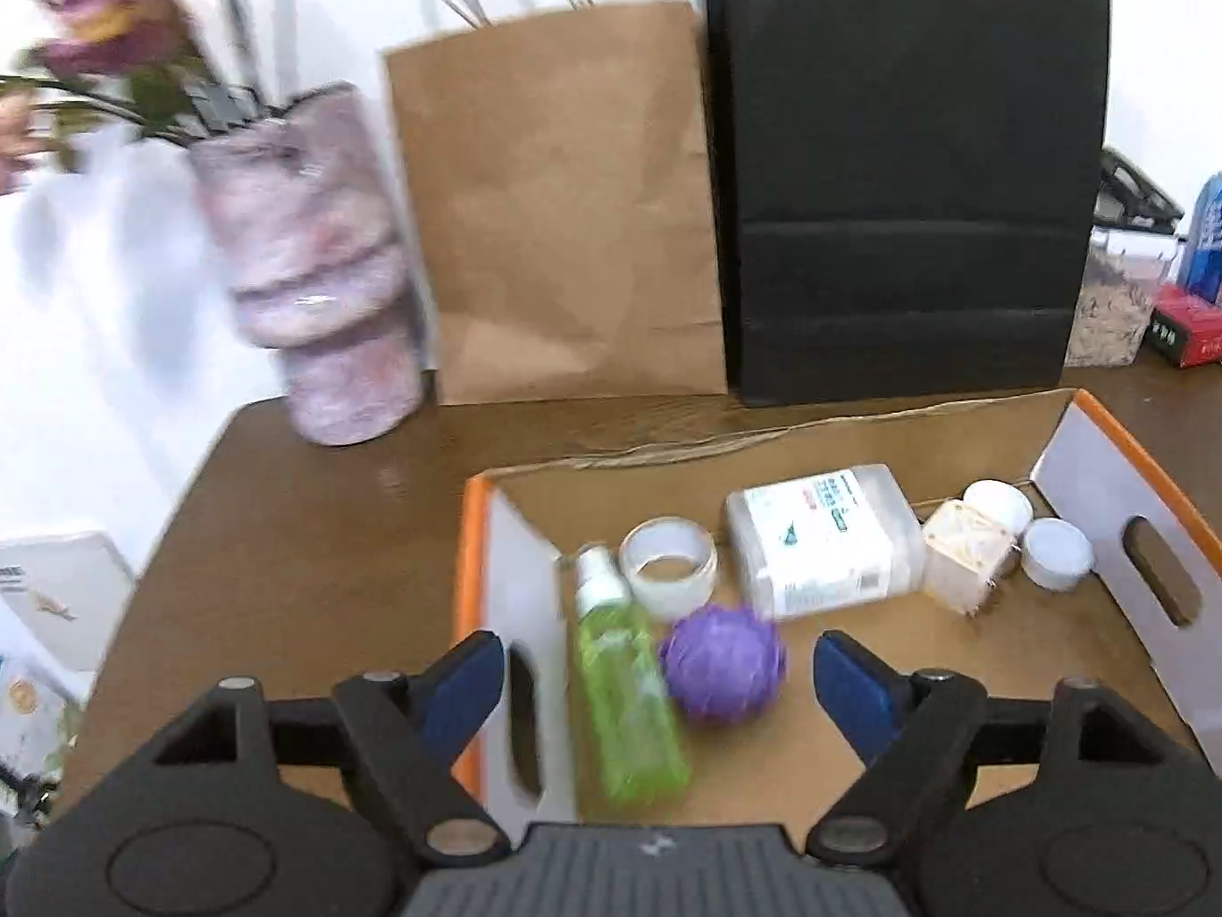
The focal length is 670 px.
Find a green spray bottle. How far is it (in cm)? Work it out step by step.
Location: (628, 685)
Edges: (580, 686), (658, 664)
Size in the image = √((658 - 580)² + (686 - 664)²) = 81 px
True size ≈ 3.4 cm
Depth = focal length · true size / size in the image = 670 · 3.4 / 81 = 28.1 cm
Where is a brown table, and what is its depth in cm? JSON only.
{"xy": [306, 525], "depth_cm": 39.0}
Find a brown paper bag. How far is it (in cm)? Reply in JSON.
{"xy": [556, 204], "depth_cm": 39.5}
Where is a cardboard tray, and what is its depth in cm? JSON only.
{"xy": [1201, 596], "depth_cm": 23.3}
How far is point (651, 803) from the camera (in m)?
0.246
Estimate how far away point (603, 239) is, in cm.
40.7
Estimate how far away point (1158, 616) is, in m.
0.261
